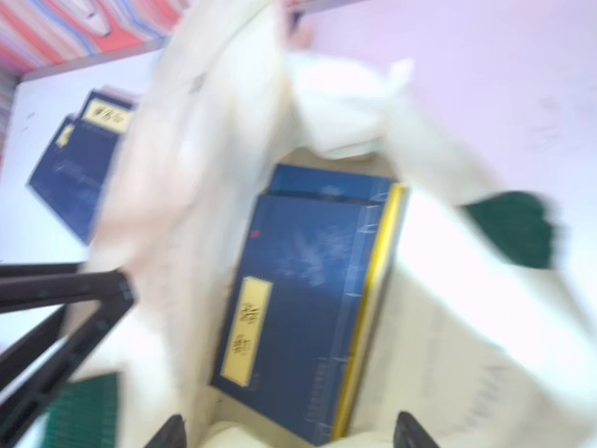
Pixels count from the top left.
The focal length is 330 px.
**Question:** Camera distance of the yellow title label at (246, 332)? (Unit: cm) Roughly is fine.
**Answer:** 30 cm

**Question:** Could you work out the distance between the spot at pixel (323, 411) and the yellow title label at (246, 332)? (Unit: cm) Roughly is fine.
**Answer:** 9 cm

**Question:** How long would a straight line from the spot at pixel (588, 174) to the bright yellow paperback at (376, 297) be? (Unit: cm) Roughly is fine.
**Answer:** 22 cm

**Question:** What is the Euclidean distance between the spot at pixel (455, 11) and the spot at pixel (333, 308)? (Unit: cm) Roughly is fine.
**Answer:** 34 cm

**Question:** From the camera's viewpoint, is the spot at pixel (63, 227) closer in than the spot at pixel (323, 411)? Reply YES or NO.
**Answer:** NO

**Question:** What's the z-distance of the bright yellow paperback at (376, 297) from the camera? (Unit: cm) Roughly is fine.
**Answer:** 28 cm

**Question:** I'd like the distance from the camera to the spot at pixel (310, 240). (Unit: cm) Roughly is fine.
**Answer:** 30 cm

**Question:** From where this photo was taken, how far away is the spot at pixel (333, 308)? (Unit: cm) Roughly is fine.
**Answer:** 28 cm

